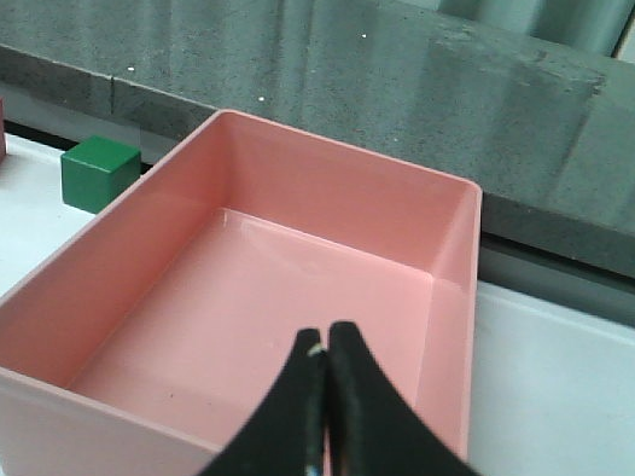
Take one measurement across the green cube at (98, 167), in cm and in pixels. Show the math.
Actual size ≈ 6.4 cm
Endpoints: (85, 209), (108, 140)
Size in the image = √((108 - 85)² + (209 - 140)²) = 73 px
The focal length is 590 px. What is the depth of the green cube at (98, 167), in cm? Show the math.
Distance = focal length × actual size / size in the image = 590 × 6.4 / 73 = 51.7 cm
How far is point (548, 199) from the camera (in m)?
0.528
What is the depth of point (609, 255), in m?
0.517
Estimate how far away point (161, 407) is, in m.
0.374
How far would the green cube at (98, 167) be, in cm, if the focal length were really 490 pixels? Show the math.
Distance = focal length × actual size / size in the image = 490 × 6.4 / 73 = 43.0 cm
